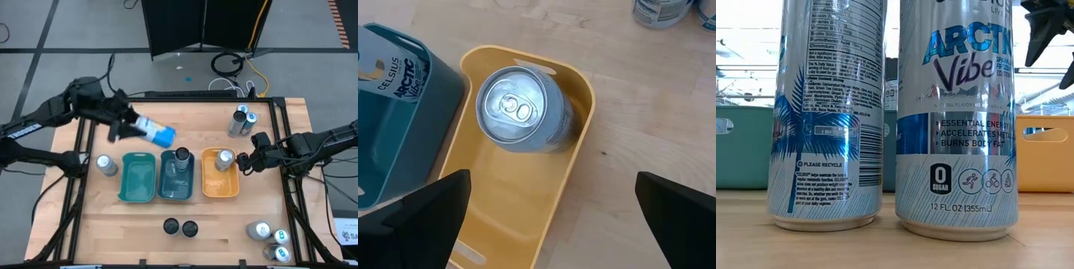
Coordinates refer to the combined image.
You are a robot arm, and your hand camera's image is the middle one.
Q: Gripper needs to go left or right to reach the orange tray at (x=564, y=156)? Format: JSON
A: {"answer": "right"}
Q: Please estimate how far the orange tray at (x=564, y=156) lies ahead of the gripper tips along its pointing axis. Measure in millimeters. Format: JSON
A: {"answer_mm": 153}
